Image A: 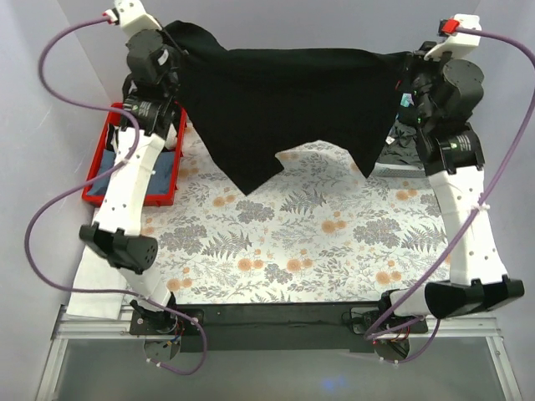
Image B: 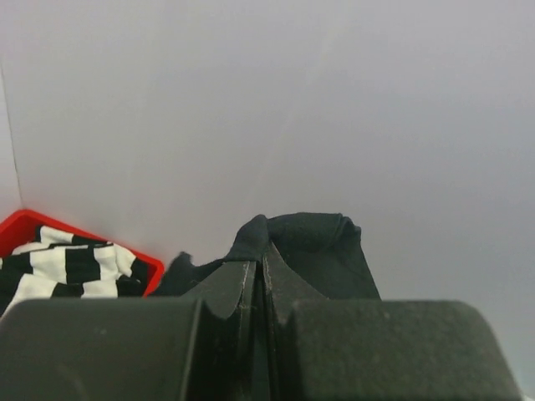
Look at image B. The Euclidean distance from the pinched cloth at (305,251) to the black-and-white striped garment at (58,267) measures 55.9 cm.
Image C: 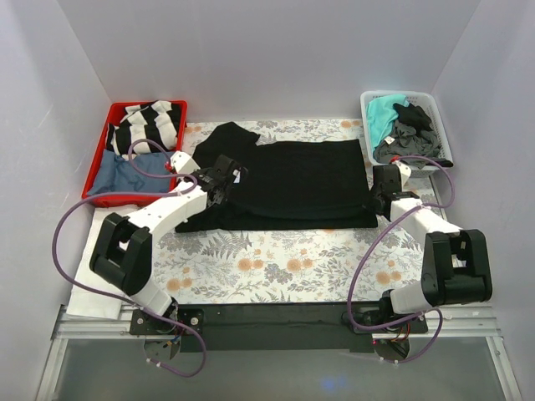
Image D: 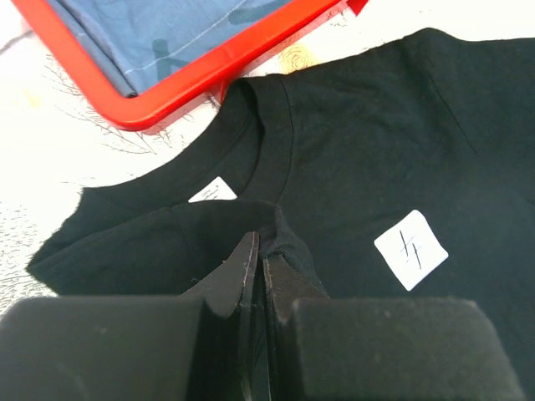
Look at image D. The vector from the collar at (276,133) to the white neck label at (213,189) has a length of 6.7 cm.
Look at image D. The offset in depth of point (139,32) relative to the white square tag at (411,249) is -4.4 cm.
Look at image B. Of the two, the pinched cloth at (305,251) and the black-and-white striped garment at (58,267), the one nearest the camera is the pinched cloth.
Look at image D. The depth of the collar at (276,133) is 26.0 cm.
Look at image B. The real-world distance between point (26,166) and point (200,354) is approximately 64.3 cm.
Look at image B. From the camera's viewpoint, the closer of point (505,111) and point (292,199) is point (505,111).
